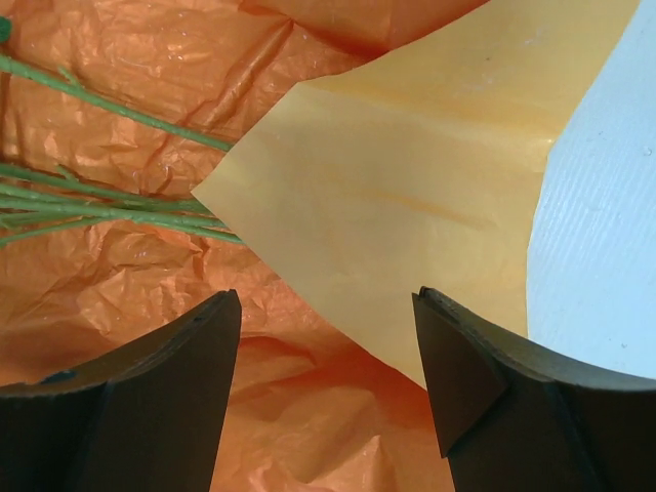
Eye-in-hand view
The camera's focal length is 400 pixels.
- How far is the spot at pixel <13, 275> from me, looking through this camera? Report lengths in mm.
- 233 millimeters
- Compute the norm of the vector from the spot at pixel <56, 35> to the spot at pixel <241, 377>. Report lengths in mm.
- 205 millimeters
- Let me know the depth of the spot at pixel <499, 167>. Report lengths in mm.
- 206 millimeters
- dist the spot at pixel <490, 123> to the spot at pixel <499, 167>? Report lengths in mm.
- 23 millimeters
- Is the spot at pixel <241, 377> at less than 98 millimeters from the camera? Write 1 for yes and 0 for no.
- 0
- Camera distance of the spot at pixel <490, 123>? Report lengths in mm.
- 199 millimeters
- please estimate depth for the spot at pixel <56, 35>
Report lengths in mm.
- 202 millimeters
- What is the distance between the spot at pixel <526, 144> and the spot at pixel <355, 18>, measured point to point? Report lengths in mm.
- 105 millimeters
